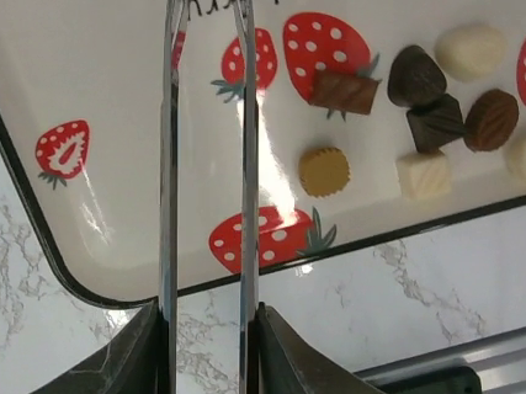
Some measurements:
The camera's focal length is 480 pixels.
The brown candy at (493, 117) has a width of three centimetres.
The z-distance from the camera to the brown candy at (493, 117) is twenty-seven centimetres.
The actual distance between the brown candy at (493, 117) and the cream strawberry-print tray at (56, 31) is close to twenty-five centimetres.
